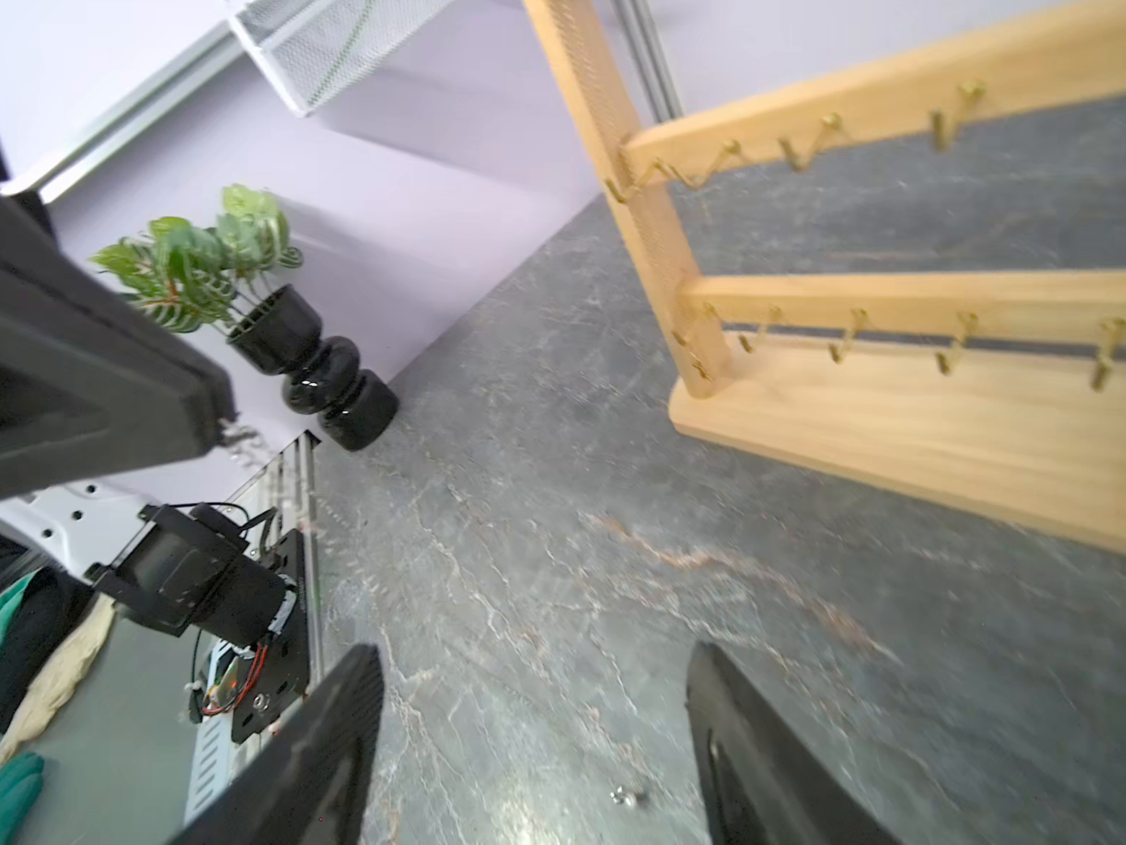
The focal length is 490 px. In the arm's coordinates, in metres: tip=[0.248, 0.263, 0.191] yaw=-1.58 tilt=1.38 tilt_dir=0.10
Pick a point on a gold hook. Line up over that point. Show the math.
Gold hook: pixel (946, 127)
Spot straight below the gripper: below the image
Offset right in the image ≈ 0.145 m
Offset up in the image ≈ 0.126 m
Image right, in the arm's axes = (cos(yaw), sin(yaw)) = (cos(-1.58), sin(-1.58)) = (-0.009, -1.000)
Image up, in the arm's axes = (-sin(yaw), cos(yaw)) = (1.000, -0.009)
Move = offset right × image right + offset up × image up = 0.145 × (-0.009, -1.000) + 0.126 × (1.000, -0.009) = (0.125, -0.146) m
New position = tip + move = (0.248, 0.263) + (0.125, -0.146) = (0.373, 0.117) m
Distance to move = √(0.125² + (-0.146)²) = 0.192 m
Lined up to begin with (within 0.02 m)? 0.192 ≥ 0.02, so no
